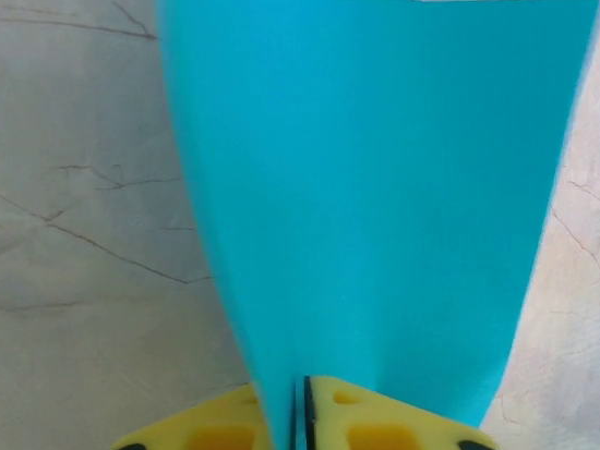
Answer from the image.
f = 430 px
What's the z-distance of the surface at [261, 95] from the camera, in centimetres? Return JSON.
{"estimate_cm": 9.9}
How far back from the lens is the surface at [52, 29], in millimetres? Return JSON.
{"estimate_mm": 73}
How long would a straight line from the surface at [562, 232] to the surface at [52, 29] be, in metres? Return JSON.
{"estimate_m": 0.202}
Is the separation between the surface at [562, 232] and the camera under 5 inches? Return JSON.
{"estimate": false}
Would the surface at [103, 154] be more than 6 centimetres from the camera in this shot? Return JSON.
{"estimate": true}
